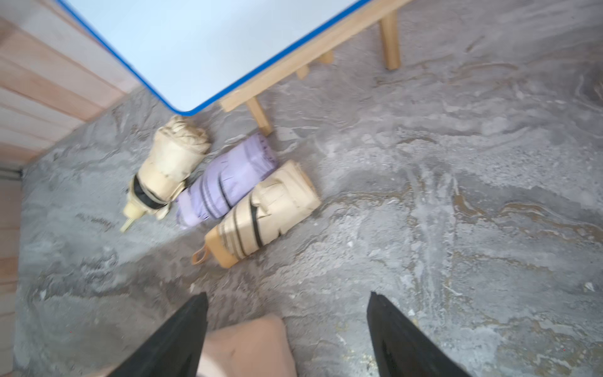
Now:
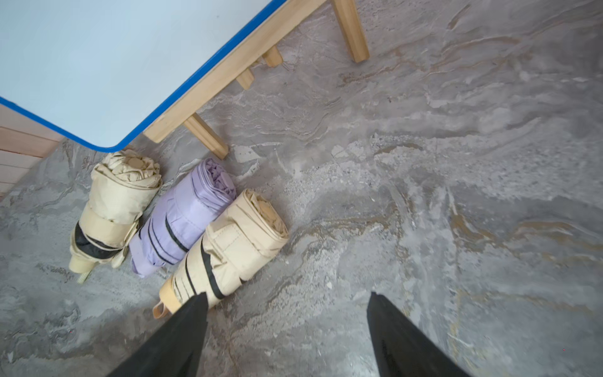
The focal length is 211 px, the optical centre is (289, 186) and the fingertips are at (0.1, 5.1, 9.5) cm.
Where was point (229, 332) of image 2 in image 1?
[259, 278]
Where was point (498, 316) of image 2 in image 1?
[482, 272]
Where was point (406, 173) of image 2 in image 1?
[421, 160]
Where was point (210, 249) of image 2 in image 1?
[258, 202]
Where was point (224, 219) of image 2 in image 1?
[272, 179]
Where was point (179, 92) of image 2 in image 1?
[255, 73]
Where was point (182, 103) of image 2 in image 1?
[256, 82]
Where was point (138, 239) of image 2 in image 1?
[186, 194]
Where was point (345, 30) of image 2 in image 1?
[385, 43]
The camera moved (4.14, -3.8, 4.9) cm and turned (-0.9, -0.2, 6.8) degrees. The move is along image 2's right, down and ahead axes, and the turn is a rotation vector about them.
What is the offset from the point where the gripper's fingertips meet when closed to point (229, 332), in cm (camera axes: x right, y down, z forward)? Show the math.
Match in image 1: (259, 278)
Lens distortion: small
Corrected for the turn = (259, 278) rotated by (0.9, 0.2, -6.8) degrees = (271, 277)
Parallax in y = 277 − 332 = -55 px
Pixels from centre = 277 − 186 = 91 px
Depth = (focal length × move down − pixels from centre × move ahead) ÷ parallax = (211 × (-3.8) − 91 × 4.9) ÷ (-55) = (-801.8 − 445.9) ÷ (-55) = -1247.7 ÷ (-55) = 22.7 cm
Right of the camera ≈ -6.5 cm
Down from the camera ≈ 14.7 cm
From the fingertips = (right, down, depth) − fingertips = (-6.5, 14.7, 22.7) − (0.1, 5.1, 9.5) = (-6.6, 9.6, 13.2) cm
Would closing now pinch that exact spot? no
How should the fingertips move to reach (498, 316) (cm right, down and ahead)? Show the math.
Match in image 1: (482, 272)
Lens distortion: small
Corrected for the turn = (482, 272) rotated by (0.9, 0.2, -6.8) degrees = (491, 245)
Parallax in y = 245 − 316 = -71 px
Pixels from centre = 245 − 186 = 59 px
Depth = (focal length × move down − pixels from centre × move ahead) ÷ parallax = (211 × (-3.8) − 59 × 4.9) ÷ (-71) = (-801.8 − 289.1) ÷ (-71) = -1090.9 ÷ (-71) = 15.4 cm
Right of the camera ≈ 15.3 cm
Down from the camera ≈ 8.9 cm
From the fingertips = (right, down, depth) − fingertips = (15.3, 8.9, 15.4) − (0.1, 5.1, 9.5) = (15.2, 3.8, 5.9) cm
Would closing now pinch that exact spot? no
